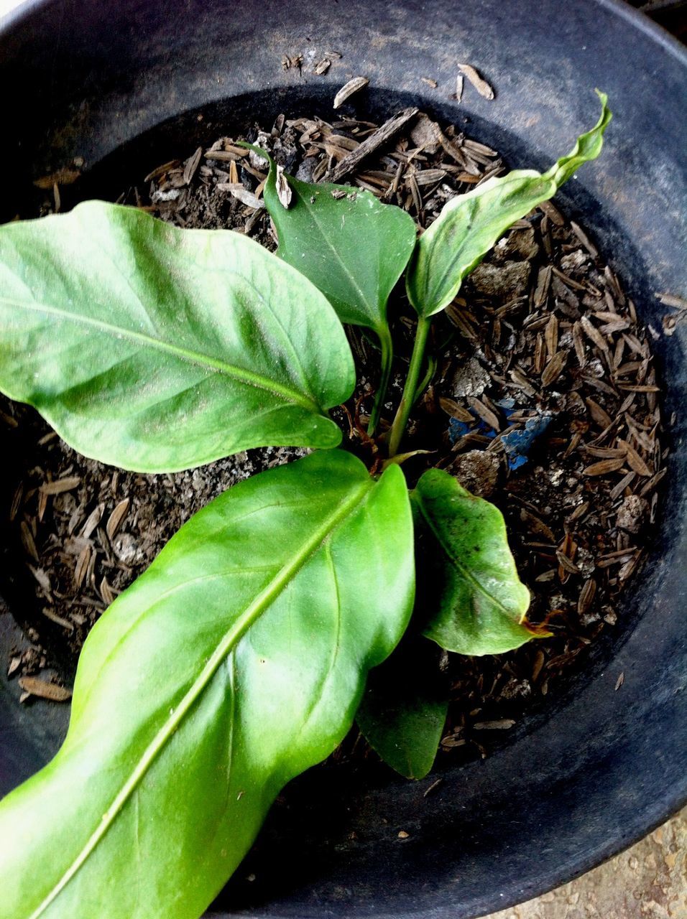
What depth does the camera see the green leaf seen at 486,222 at in millimetres? A rough figure will do. 230
Looking at this photo, what's the depth of the wood chip seen at 371,144 in millimetres? A rough figure will do. 289
Say how far the green stem seen at 409,386 is from the green leaf seen at 486,222. I need it in millimetres. A rough figure will do. 53
Range to the green stem seen at 409,386 in millimetres? A rough figure will do. 266
